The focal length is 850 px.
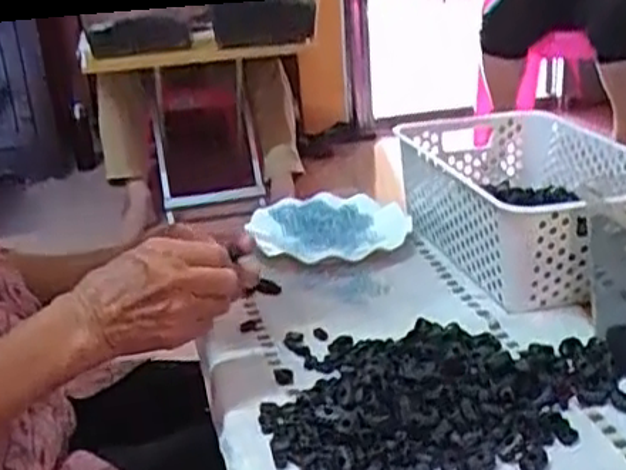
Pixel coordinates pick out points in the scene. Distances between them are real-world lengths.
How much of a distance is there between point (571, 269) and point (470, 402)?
0.200 meters

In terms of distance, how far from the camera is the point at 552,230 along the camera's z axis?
2.419 ft

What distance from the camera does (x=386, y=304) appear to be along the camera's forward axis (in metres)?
0.801

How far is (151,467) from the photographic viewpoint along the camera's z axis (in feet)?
2.468

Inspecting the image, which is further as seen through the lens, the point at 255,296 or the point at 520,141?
the point at 520,141

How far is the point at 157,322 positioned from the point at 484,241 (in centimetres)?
32.9

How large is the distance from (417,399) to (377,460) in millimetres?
60

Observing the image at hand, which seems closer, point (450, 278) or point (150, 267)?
point (150, 267)

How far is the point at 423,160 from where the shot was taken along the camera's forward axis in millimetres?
944

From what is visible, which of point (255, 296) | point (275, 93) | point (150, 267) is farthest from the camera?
point (275, 93)

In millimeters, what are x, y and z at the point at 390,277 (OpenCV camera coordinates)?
(80, 43, 872)

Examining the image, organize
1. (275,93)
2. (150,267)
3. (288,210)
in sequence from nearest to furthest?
(150,267), (288,210), (275,93)

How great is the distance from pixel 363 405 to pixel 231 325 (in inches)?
8.64

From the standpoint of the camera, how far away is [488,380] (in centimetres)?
64.1

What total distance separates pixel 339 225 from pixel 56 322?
1.323ft

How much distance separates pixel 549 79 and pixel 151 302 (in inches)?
91.86

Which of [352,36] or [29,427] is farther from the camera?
[352,36]

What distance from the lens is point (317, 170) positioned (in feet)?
8.763

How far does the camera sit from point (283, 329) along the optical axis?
2.455 ft

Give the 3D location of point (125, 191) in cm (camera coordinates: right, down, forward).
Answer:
(-45.9, -10.7, 211.3)

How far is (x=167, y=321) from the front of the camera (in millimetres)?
636

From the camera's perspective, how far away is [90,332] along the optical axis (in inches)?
24.43

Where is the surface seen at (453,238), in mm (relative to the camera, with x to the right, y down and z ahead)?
(142, 4, 856)
